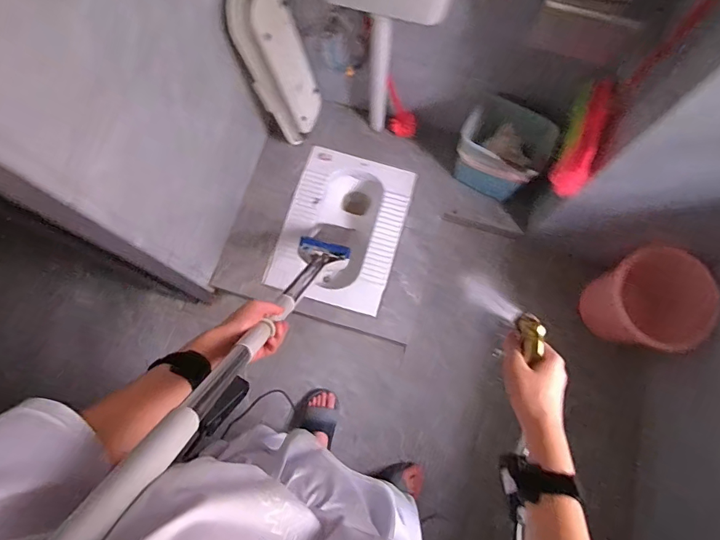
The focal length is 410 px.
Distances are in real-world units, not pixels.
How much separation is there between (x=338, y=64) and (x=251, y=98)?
0.992ft

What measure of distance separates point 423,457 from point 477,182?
0.926 metres

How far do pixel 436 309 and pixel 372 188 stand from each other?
540 millimetres

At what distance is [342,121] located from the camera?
1.510 metres

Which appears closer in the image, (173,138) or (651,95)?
(651,95)

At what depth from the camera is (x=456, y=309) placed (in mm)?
1453

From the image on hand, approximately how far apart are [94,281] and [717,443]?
75.74 inches

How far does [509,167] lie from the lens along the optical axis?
1.362 meters

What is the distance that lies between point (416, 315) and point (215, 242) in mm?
717

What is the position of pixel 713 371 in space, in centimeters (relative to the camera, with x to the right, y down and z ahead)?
(101.8, 29.3, 119.5)

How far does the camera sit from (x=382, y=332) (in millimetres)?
1387

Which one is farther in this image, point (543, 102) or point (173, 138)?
point (543, 102)

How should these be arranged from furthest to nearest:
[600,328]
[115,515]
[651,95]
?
[600,328]
[651,95]
[115,515]

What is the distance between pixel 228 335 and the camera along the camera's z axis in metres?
0.541

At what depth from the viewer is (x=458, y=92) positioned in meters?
1.361

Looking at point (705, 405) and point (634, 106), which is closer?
point (634, 106)

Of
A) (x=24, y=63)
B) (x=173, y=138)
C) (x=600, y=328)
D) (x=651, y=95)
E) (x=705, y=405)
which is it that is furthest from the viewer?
(x=600, y=328)

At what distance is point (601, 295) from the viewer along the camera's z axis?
1.395 metres

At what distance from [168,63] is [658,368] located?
5.378ft

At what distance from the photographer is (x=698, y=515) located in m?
1.161

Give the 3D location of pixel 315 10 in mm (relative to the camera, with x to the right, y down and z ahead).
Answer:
(-134, -781, 1250)

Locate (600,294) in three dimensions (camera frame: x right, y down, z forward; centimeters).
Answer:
(80.9, 8.2, 139.6)

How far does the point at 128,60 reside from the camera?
0.790 m
